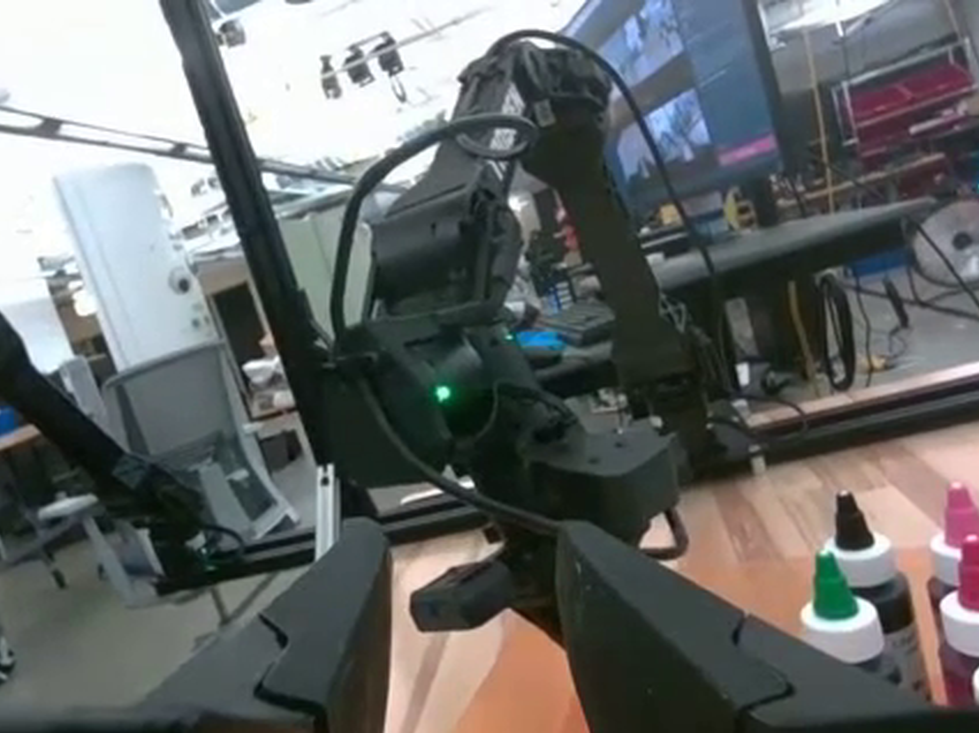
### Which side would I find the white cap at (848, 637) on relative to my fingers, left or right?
right

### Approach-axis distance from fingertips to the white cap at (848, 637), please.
13.5 centimeters

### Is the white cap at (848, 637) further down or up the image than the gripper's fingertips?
down

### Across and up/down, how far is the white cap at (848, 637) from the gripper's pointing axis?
15.5 centimeters to the right, 11.8 centimeters down

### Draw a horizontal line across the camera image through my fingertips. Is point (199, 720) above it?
no

